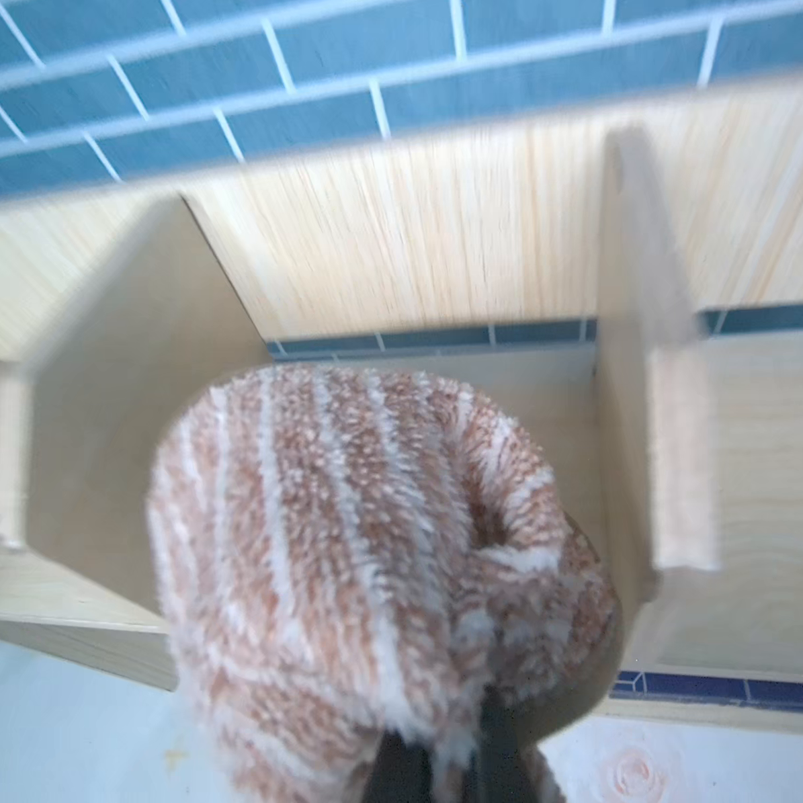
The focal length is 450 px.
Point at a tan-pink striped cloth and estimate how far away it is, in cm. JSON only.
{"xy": [358, 644], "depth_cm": 7.2}
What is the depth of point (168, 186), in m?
0.20
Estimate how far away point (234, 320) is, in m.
0.23
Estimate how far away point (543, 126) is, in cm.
15.9
